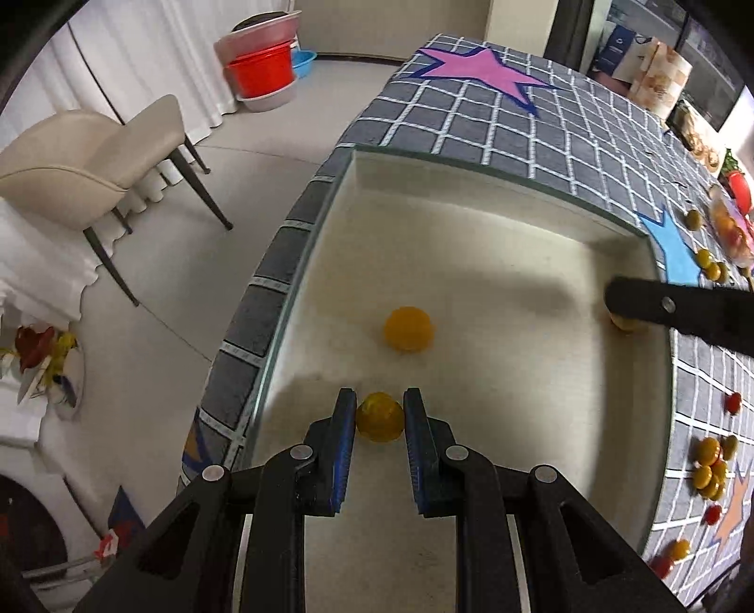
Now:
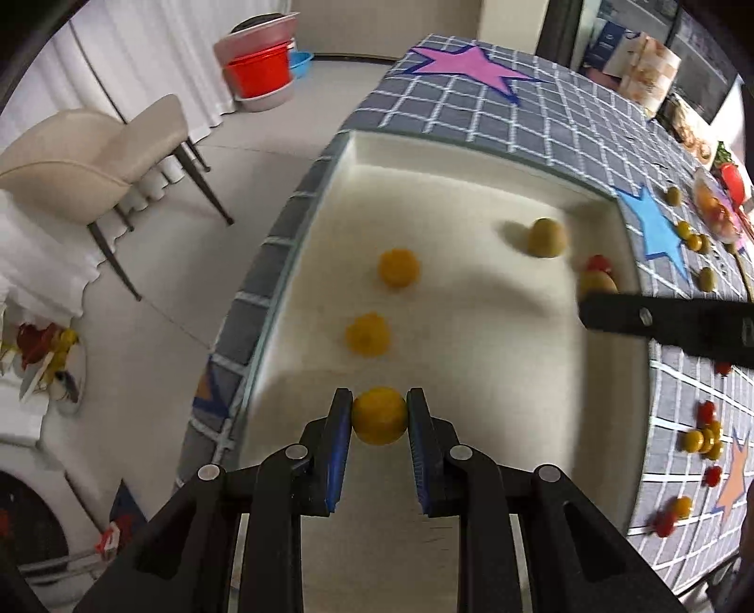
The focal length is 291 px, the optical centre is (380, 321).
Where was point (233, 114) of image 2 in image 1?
[234, 114]
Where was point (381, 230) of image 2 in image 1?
[385, 275]
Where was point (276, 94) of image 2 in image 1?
[279, 94]
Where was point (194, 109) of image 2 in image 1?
[194, 109]
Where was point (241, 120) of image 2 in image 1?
[243, 121]
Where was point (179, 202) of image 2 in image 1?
[178, 205]
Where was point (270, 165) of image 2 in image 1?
[271, 168]
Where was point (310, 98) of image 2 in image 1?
[312, 98]
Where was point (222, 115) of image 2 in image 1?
[223, 115]
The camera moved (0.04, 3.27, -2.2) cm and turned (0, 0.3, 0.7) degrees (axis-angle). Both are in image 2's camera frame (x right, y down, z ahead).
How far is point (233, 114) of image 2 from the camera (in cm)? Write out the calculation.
Same point in image 1: (234, 114)
Lens distortion: too large to triangulate
Estimated depth ~ 113.1 cm
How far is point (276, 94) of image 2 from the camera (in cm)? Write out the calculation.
Same point in image 1: (279, 94)
Lens distortion: too large to triangulate
Estimated depth ~ 104.3 cm
